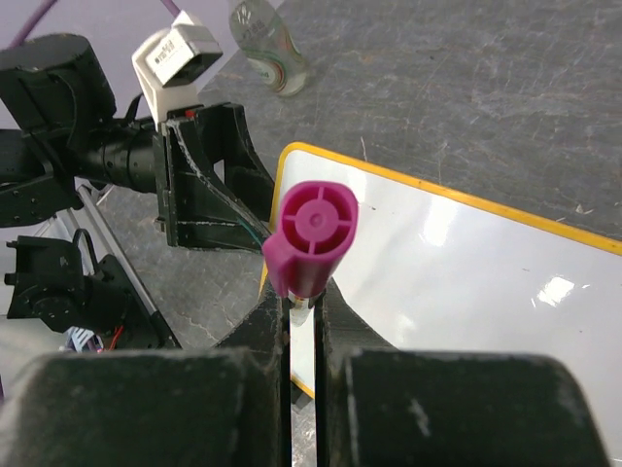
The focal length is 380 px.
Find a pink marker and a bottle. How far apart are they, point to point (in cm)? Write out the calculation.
Pink marker: at (312, 238), depth ≈ 6.7 cm
Bottle: at (259, 31), depth ≈ 47.5 cm
Gap in the image plane ≈ 26.3 cm
Depth gap = 47.5 - 6.7 = 40.8 cm
Distance = √(gap in the image plane² + depth gap²) = √(26.3² + 40.8²) = 48.5 cm
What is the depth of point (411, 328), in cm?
26.0
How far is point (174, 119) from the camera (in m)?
0.28
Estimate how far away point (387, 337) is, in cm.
27.2
